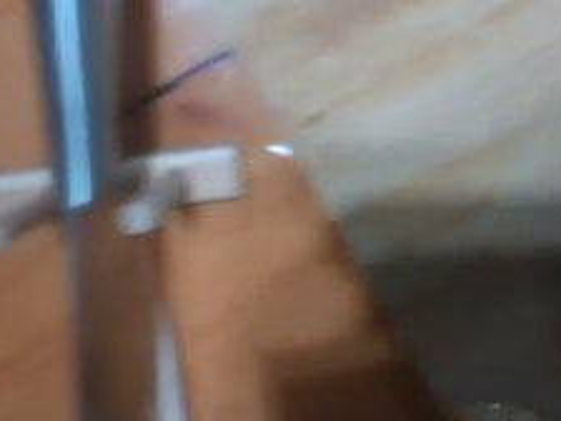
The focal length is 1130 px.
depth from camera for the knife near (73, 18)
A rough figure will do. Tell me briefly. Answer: Around 320 millimetres.
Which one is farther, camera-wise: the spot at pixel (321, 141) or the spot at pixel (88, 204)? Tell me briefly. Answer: That would be the spot at pixel (321, 141).
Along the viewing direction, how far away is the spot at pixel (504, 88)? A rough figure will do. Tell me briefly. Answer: The camera is 401 millimetres from the spot at pixel (504, 88).
